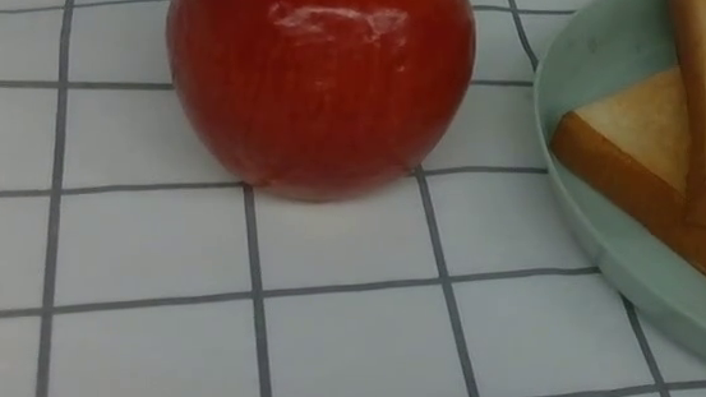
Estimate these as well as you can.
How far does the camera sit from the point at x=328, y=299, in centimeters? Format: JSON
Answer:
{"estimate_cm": 29.4}
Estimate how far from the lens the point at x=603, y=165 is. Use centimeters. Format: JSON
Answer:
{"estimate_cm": 31.5}
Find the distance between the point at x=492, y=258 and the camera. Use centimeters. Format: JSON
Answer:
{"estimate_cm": 30.7}
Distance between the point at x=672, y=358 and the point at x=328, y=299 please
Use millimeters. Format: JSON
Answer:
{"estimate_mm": 88}
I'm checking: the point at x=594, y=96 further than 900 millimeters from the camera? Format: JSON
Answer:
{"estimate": false}
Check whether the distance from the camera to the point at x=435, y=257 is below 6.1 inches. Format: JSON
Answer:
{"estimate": false}
